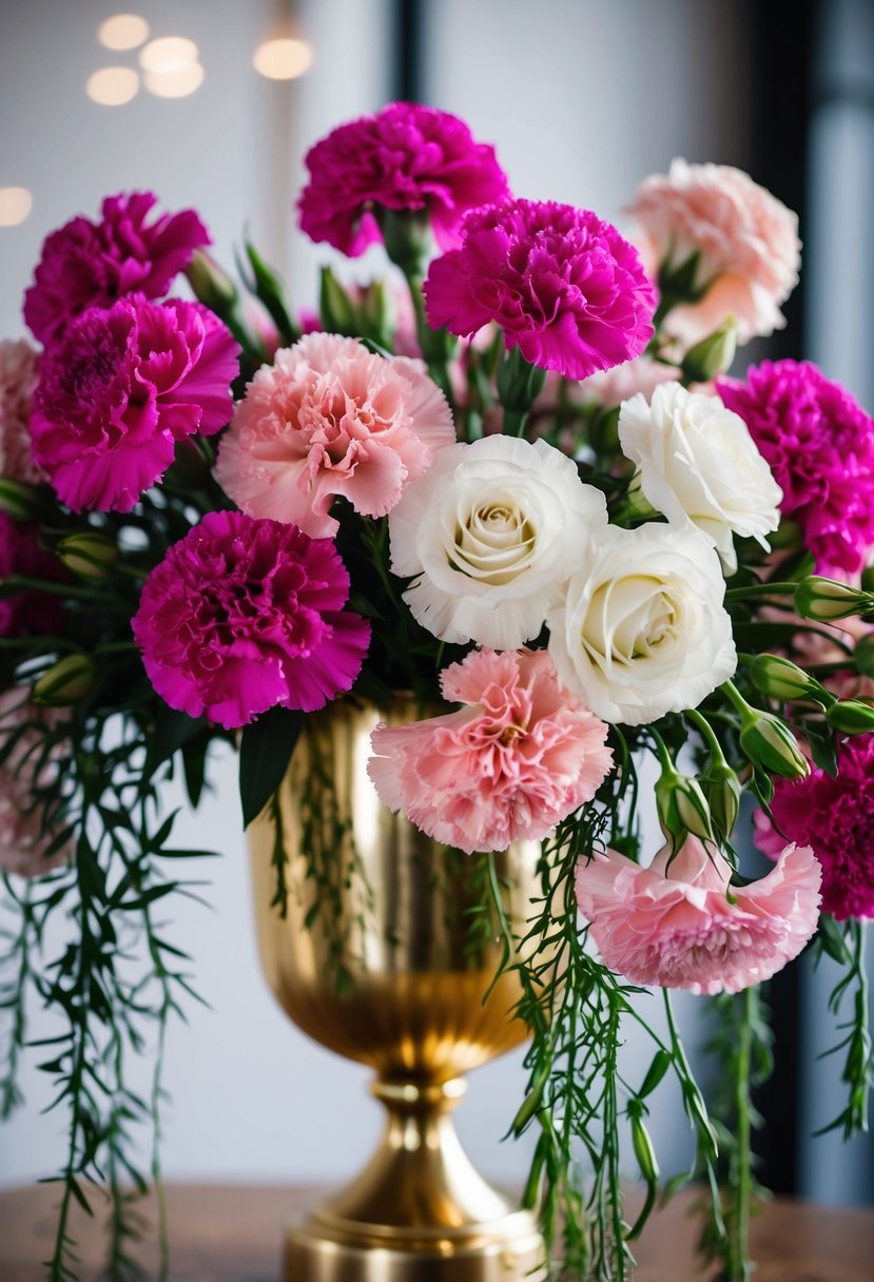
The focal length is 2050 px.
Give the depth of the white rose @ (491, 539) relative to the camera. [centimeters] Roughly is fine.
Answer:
About 58cm
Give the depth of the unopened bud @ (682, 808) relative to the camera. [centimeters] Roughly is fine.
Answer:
About 58cm
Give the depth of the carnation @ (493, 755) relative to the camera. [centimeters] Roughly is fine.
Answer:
About 58cm
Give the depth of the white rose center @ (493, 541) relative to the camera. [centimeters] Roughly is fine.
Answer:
About 58cm
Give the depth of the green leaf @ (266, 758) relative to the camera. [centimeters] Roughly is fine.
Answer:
About 66cm
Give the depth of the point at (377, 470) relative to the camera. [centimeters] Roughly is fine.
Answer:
About 60cm
